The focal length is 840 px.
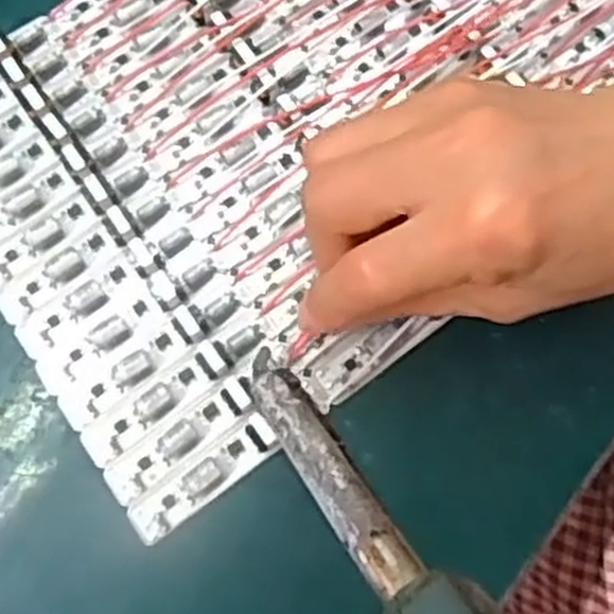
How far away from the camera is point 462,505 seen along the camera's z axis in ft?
0.963

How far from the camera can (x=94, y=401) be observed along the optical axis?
0.297 meters

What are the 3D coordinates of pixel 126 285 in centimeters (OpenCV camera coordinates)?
(-6.5, -0.9, 30.6)

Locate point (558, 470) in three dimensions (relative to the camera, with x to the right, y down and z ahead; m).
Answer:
(0.086, 0.054, 0.296)

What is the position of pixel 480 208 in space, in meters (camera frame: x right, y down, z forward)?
(0.045, -0.026, 0.216)

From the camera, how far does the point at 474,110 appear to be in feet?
0.746

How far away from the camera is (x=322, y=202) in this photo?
245 mm

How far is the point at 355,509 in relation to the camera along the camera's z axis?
221mm

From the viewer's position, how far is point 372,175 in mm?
236

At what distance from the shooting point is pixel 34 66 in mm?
319

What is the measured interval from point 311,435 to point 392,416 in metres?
0.066

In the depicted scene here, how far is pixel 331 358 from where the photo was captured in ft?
0.987

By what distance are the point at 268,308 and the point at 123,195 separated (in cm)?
6.9

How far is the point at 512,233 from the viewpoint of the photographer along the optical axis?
0.216m
